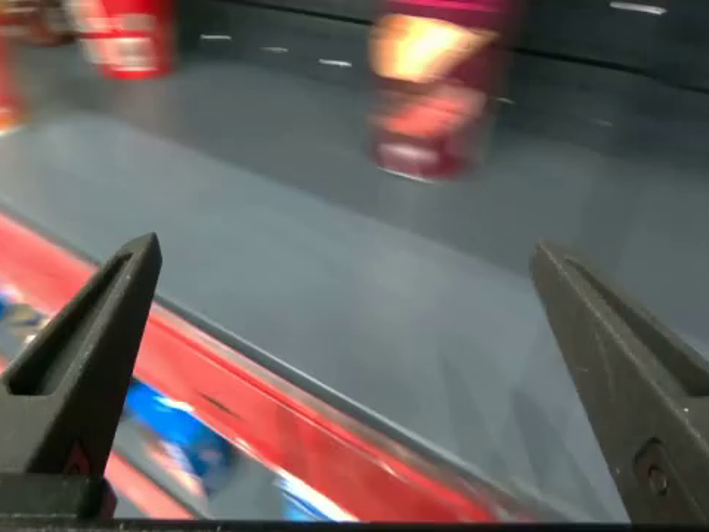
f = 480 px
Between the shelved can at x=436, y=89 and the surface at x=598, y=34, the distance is 14.4 centimetres.
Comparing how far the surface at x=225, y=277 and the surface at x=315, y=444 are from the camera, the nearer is the surface at x=315, y=444.
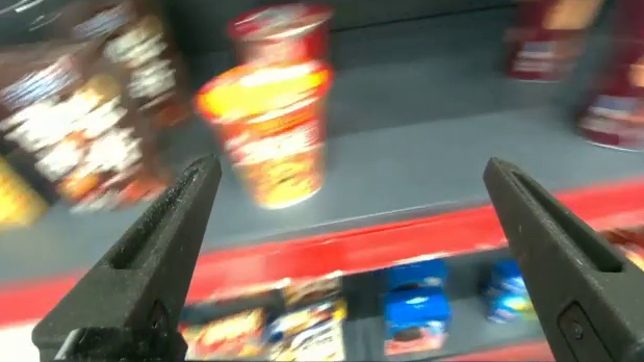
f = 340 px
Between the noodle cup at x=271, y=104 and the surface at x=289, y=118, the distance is 1.6 centimetres.
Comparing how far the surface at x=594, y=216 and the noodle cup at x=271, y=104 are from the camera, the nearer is the noodle cup at x=271, y=104.
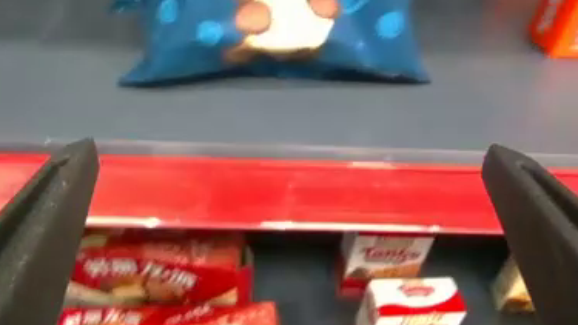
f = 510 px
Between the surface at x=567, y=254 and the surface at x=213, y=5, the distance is 24.0 centimetres.
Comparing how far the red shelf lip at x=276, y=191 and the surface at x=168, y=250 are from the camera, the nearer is the red shelf lip at x=276, y=191.
